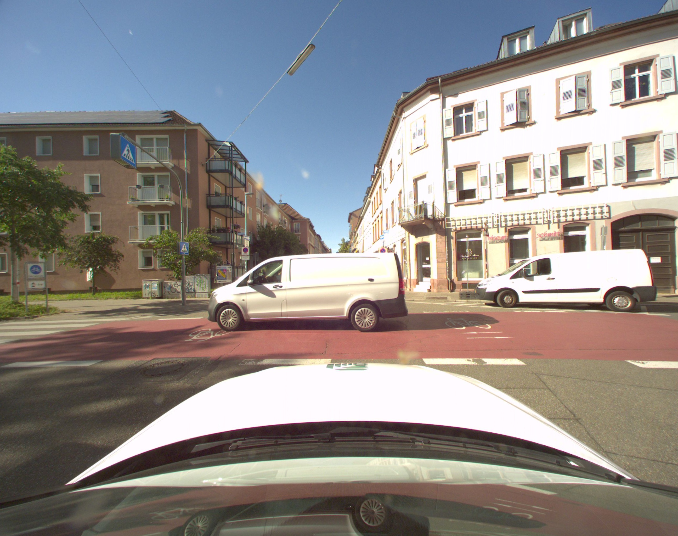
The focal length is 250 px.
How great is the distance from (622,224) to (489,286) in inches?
498

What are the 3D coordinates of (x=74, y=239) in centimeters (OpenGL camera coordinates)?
(-1634, 165, -1539)

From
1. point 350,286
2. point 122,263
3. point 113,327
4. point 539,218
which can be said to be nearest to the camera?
point 350,286

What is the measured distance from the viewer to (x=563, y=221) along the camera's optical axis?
12.7 m

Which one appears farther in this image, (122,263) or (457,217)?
(122,263)

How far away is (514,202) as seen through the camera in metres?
13.5

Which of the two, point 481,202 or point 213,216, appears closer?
point 481,202

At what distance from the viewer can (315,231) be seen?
72.4 meters

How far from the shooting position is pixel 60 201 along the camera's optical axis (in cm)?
1022

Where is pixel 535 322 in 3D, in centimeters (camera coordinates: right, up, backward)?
(483, -138, -638)

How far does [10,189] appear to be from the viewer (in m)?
9.75

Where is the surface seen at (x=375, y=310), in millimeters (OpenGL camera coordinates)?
(747, -1024, -5986)

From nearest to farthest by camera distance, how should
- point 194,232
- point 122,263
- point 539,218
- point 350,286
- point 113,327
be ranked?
point 350,286
point 113,327
point 539,218
point 194,232
point 122,263

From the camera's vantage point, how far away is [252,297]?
6401mm

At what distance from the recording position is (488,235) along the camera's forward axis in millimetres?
13834

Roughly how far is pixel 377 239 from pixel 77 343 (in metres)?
27.5

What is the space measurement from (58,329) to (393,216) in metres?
19.9

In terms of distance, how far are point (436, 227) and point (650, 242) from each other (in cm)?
931

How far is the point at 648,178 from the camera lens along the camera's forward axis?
38.2 ft

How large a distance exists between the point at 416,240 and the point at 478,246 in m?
6.38

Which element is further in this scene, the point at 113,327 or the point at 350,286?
the point at 113,327

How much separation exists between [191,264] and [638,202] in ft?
79.1

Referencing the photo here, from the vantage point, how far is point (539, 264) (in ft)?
32.9
